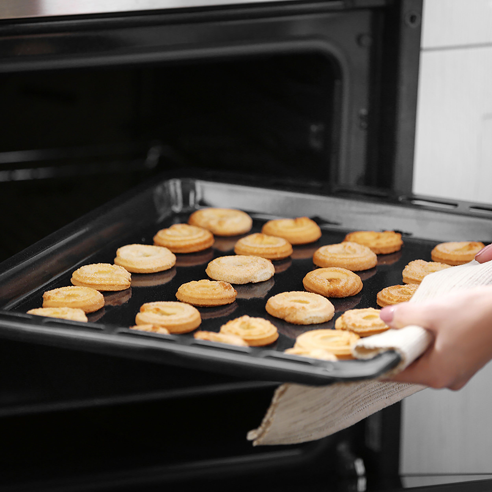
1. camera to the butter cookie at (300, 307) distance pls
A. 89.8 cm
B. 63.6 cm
A. 89.8 cm
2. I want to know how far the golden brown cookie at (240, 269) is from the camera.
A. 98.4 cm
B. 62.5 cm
A. 98.4 cm
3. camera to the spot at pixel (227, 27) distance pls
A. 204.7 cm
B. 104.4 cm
B. 104.4 cm
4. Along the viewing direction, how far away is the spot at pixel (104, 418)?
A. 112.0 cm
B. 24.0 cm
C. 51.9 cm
A. 112.0 cm
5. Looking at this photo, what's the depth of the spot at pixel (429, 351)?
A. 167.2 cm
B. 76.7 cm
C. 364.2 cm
B. 76.7 cm
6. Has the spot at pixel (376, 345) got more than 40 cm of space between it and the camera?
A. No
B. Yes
B. Yes
